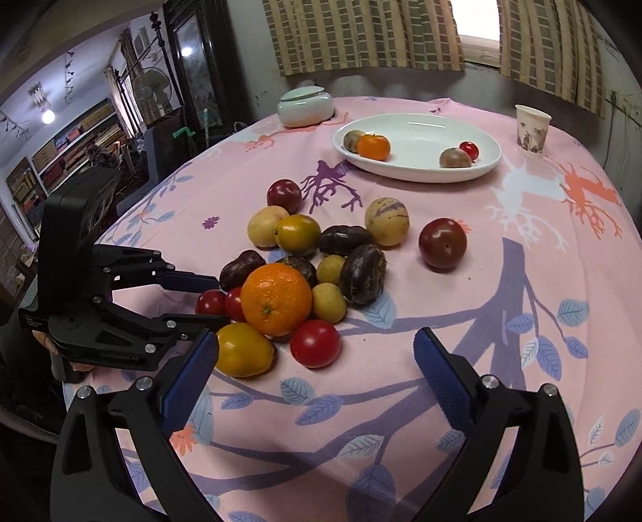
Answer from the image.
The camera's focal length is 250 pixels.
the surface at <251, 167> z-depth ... 39.5 centimeters
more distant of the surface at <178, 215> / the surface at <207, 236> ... the surface at <178, 215>
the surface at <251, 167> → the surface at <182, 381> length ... 38.9 centimeters
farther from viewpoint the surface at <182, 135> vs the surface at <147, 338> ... the surface at <182, 135>
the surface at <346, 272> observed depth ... 16.0 centimeters
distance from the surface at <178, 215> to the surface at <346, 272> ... 30.9 centimeters
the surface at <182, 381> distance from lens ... 7.2 centimeters
